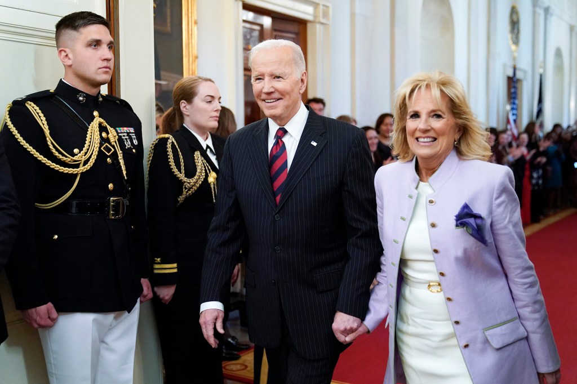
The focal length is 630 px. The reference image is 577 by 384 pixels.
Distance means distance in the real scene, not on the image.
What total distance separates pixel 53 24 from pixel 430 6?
954cm

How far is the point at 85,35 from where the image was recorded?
7.83ft

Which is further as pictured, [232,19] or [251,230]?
[232,19]

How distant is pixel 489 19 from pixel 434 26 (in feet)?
8.09

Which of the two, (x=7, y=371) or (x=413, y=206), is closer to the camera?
(x=413, y=206)

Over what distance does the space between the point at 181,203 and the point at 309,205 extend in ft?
3.57

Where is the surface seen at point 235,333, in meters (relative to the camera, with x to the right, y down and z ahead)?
(-0.40, 1.06, 4.73)

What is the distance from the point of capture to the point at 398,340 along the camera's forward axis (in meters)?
2.10

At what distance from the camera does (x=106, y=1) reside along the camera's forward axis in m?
2.85

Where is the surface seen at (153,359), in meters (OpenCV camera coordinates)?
(-0.66, 0.82, 3.07)

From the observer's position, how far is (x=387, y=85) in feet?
27.7

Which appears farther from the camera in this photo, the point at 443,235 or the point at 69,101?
the point at 69,101

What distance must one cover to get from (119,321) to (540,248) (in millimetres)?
7034

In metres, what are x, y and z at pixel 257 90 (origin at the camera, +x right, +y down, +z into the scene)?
(-0.11, -0.35, 2.17)

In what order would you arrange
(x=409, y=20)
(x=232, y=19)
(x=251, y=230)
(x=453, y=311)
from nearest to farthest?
1. (x=453, y=311)
2. (x=251, y=230)
3. (x=232, y=19)
4. (x=409, y=20)

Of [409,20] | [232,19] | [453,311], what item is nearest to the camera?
[453,311]

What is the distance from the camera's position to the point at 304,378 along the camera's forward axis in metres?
2.13

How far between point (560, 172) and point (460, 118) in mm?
11391

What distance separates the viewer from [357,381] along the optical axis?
12.3 ft

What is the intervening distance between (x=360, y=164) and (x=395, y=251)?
13.5 inches

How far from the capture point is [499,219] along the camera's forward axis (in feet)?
6.19

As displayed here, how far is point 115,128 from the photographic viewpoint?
2.57 m

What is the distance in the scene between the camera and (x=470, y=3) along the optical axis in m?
12.3
